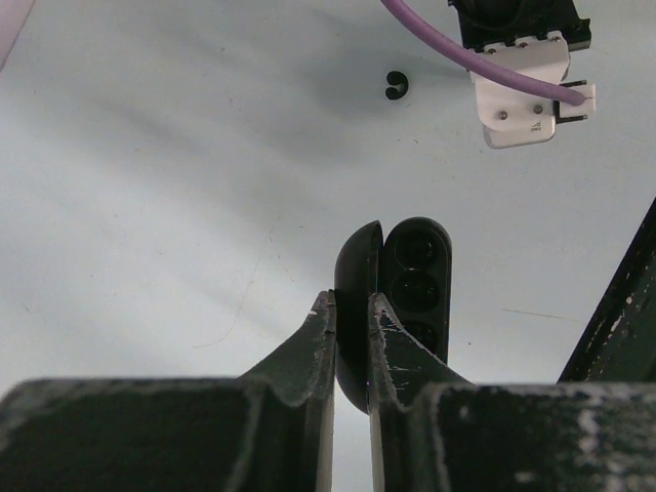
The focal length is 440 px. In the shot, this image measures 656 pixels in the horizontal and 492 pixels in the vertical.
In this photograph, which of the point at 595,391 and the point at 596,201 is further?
the point at 596,201

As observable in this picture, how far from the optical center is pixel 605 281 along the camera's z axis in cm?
38.2

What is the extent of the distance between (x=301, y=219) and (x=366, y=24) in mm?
211

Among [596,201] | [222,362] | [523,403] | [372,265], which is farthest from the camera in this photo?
[222,362]

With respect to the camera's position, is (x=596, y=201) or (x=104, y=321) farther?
(x=104, y=321)

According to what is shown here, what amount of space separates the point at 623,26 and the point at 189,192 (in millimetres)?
460

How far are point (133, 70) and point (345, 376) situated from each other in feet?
1.694

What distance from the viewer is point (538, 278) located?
39.6 centimetres

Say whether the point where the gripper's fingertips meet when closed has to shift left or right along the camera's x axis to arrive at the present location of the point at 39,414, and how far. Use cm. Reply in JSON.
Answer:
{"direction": "left", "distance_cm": 3.2}

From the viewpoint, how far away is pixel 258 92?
473 millimetres

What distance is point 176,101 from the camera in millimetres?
495

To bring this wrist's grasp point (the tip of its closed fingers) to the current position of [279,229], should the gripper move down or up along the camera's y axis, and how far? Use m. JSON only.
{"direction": "up", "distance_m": 0.036}

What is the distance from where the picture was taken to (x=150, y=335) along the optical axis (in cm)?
48.6

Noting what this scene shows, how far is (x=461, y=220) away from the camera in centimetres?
41.6

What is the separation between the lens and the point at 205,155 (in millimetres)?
483

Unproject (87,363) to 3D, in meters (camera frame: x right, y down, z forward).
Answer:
(-0.263, 0.129, 0.502)

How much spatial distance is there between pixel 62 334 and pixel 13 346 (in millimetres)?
64

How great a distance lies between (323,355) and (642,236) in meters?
0.404

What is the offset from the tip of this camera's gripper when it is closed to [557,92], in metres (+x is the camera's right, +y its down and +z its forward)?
(0.116, -0.103, 0.083)

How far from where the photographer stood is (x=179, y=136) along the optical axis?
0.492 meters

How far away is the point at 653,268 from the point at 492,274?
0.140m

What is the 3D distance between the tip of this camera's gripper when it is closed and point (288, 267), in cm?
30.9

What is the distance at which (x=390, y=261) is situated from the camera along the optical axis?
150mm

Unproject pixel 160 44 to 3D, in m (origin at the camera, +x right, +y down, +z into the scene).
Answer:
(-0.186, -0.225, 0.505)

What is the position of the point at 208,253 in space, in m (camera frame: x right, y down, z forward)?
(-0.125, 0.008, 0.476)

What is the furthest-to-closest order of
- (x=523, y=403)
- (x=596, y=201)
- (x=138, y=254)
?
(x=138, y=254) > (x=596, y=201) > (x=523, y=403)

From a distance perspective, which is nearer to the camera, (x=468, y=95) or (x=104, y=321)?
(x=468, y=95)
